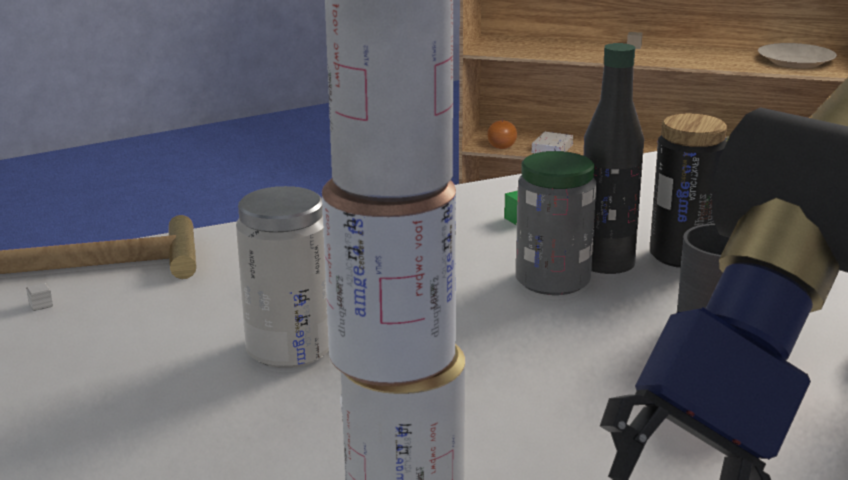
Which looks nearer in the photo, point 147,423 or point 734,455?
point 734,455

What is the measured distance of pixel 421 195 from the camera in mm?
618

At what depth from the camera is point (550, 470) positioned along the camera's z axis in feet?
2.922

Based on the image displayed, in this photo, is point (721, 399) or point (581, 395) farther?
point (581, 395)

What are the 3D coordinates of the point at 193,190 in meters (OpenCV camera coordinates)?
(-0.659, -0.141, 3.339)

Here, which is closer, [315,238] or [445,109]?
[445,109]

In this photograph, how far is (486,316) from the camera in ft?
3.679

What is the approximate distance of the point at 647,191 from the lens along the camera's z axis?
1416 mm

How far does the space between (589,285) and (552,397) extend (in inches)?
8.71

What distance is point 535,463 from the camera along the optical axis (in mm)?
899

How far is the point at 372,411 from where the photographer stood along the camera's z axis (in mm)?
670

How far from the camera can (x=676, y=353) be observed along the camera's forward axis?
689 millimetres

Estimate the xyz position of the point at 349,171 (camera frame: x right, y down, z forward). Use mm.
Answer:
(-39, -36, 616)

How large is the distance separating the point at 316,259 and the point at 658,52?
195.9 centimetres

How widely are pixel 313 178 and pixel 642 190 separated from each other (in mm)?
2090

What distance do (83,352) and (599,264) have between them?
516 millimetres

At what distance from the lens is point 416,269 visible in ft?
2.061
